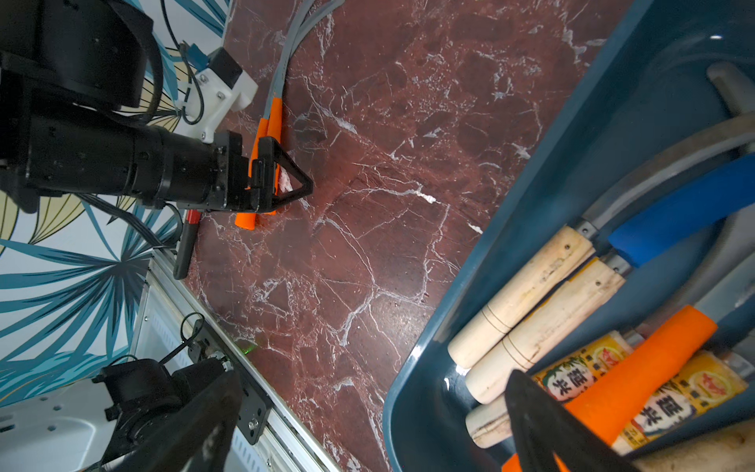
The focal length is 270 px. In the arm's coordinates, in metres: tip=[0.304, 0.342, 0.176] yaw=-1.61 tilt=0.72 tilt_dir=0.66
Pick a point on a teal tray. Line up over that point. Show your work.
Teal tray: at (510, 196)
Where the gripper would land: (440, 323)
Gap right in the picture ≈ 0.043 m
Gap up in the picture ≈ 0.074 m
Picture right, in the arm's axes = (cos(yaw), sin(yaw)) = (cos(-1.61), sin(-1.61)) = (-0.039, -0.999)
Picture up, in the arm's axes = (-sin(yaw), cos(yaw)) = (0.999, -0.039)
Move = gap right · picture right + gap up · picture up = 0.043 · (-0.039, -0.999) + 0.074 · (0.999, -0.039) = (0.072, -0.046) m
Target = tip + move = (0.304, 0.342) + (0.072, -0.046) = (0.376, 0.296) m
Length of the move = √(0.072² + (-0.046)²) = 0.085 m
Lined up already (within 0.02 m)? 0.085 ≥ 0.02, so no
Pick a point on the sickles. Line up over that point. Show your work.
Sickles: at (527, 286)
Where the gripper would land: (440, 323)
Gap right in the picture ≈ 0.051 m
Gap up in the picture ≈ 0.021 m
Picture right, in the arm's axes = (cos(yaw), sin(yaw)) = (cos(-1.61), sin(-1.61)) = (-0.039, -0.999)
Picture up, in the arm's axes = (-sin(yaw), cos(yaw)) = (0.999, -0.039)
Move = gap right · picture right + gap up · picture up = 0.051 · (-0.039, -0.999) + 0.021 · (0.999, -0.039) = (0.019, -0.052) m
Target = tip + move = (0.304, 0.342) + (0.019, -0.052) = (0.323, 0.290) m
Length of the move = √(0.019² + (-0.052)²) = 0.055 m
Lined up already (within 0.02 m)? 0.055 ≥ 0.02, so no
